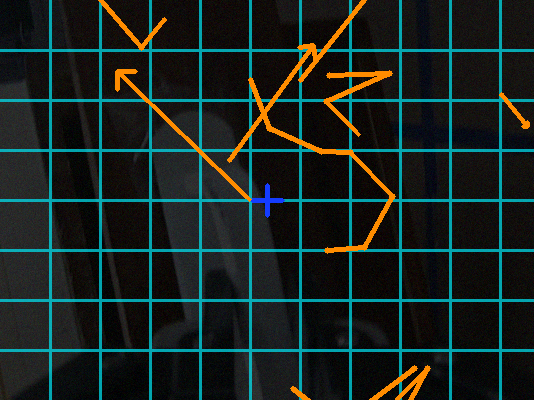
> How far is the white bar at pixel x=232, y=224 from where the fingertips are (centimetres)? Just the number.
2.7
